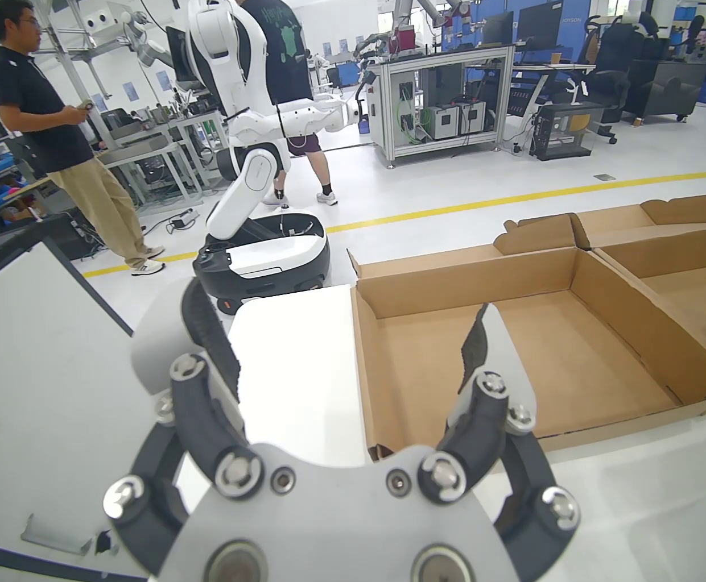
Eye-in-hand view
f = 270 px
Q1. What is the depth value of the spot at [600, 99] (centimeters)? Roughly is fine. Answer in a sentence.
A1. The spot at [600, 99] appears at a camera distance of 272 cm.

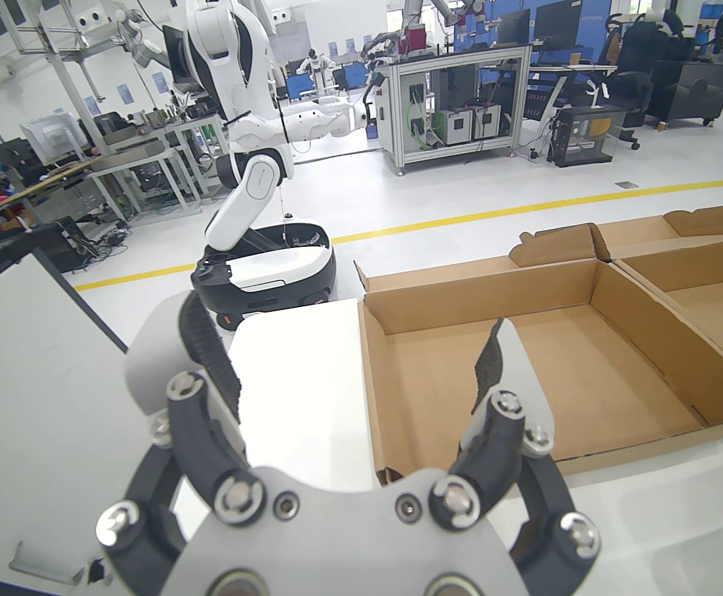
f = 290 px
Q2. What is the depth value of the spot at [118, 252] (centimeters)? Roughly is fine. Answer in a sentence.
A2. The spot at [118, 252] appears at a camera distance of 273 cm.

